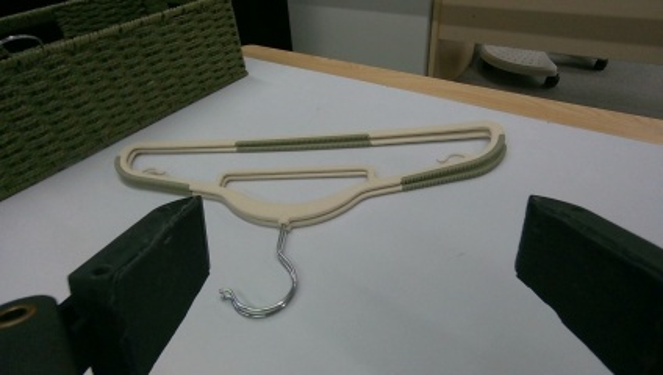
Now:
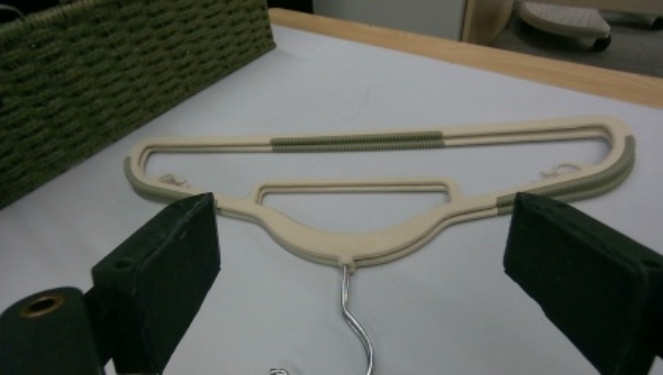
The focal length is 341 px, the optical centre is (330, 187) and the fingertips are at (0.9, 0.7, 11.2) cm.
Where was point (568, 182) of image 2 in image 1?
[453, 165]
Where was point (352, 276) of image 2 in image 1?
[289, 233]
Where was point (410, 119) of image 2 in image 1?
[348, 127]
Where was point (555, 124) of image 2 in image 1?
[453, 127]
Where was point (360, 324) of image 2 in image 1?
[291, 262]
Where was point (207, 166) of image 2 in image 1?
[183, 162]
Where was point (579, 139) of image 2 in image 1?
[471, 139]
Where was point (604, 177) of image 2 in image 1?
[479, 162]
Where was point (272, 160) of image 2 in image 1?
[236, 157]
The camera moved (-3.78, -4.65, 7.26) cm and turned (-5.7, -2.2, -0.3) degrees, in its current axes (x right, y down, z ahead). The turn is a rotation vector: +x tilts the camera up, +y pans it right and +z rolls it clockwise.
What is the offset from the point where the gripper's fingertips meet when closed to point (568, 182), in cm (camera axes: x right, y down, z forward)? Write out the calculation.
Same point in image 1: (453, 165)
Lens distortion: small
Corrected for the turn = (453, 165) rotated by (5.7, 2.2, 0.3) degrees = (470, 131)
Shift in x = 470 - 568 = -98 px
Pixels from centre = 470 - 330 = 140 px
Depth = (focal length * move right - pixels from centre * move ahead) / shift = (341 * (-3.78) - 140 * 7.26) / (-98) = (-1288.98 - 1016.4) / (-98) = -2305.38 / (-98) = 23.5 cm
Right of the camera = (x - centre x) * depth / focal length = (568 - 330) * 23.5 / 341 = 16.4 cm
Down from the camera = (y - centre y) * depth / focal length = (182 - 187) * 23.5 / 341 = -0.3 cm
From the fingertips = (right, down, depth) - fingertips = (16.4, -0.3, 23.5) - (0.9, 0.7, 11.2) = (15.5, -1.0, 12.3) cm
Is that point where the fingertips would close? no
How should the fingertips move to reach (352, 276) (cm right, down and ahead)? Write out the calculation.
Same point in image 1: (289, 233)
Lens distortion: small
Corrected for the turn = (289, 233) rotated by (5.7, 2.2, 0.3) degrees = (302, 199)
Shift in y = 199 - 276 = -77 px
Pixels from centre = 199 - 187 = 12 px
Depth = (focal length * move down - pixels from centre * move ahead) / shift = (341 * (-4.65) - 12 * 7.26) / (-77) = (-1585.65 - 87.12) / (-77) = -1672.77 / (-77) = 21.7 cm
Right of the camera = (x - centre x) * depth / focal length = (352 - 330) * 21.7 / 341 = 1.4 cm
Down from the camera = (y - centre y) * depth / focal length = (276 - 187) * 21.7 / 341 = 5.7 cm
From the fingertips = (right, down, depth) - fingertips = (1.4, 5.7, 21.7) - (0.9, 0.7, 11.2) = (0.5, 5.0, 10.5) cm
Is that point where the fingertips would close? no
